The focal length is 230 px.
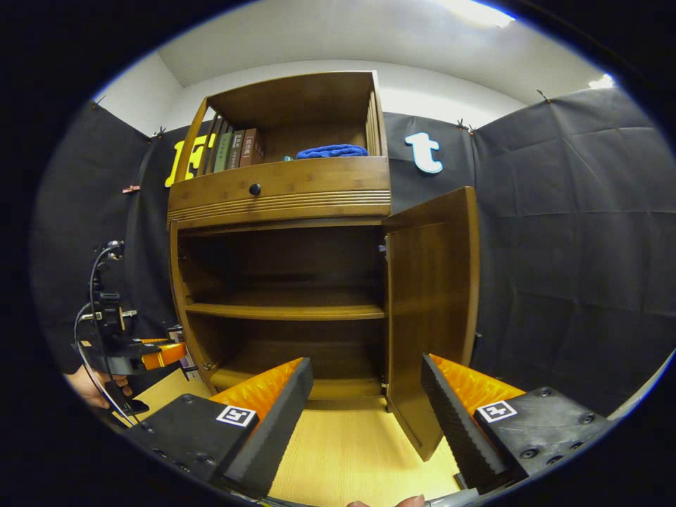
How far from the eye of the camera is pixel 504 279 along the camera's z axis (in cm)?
33.3

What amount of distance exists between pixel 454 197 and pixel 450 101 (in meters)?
0.65

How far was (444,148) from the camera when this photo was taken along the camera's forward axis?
412 millimetres

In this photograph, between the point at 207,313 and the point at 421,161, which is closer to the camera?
the point at 207,313

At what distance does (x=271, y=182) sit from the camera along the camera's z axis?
17.0 cm

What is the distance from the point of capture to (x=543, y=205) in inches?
9.67

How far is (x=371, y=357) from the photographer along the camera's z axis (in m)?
0.29

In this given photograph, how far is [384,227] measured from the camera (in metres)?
0.17

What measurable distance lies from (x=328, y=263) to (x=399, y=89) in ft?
1.79

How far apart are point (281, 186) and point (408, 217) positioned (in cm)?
10.5

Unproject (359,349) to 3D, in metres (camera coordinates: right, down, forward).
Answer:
(0.031, 0.171, 0.322)

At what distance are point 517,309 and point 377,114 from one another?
15.81 inches

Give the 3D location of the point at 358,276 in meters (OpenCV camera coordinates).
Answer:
(0.031, 0.040, 0.340)

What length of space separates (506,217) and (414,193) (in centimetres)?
19.2

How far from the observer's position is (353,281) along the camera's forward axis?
339 millimetres

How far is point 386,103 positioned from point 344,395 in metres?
0.64

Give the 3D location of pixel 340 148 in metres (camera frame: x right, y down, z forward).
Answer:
(0.000, -0.119, 0.203)

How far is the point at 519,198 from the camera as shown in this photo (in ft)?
0.99

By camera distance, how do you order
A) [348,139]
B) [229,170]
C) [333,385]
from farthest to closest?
[348,139] > [333,385] > [229,170]

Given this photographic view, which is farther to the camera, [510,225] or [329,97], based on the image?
[510,225]

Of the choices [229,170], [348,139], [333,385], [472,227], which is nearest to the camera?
[472,227]

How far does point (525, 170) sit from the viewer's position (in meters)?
0.28

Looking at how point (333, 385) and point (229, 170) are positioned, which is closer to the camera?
point (229, 170)
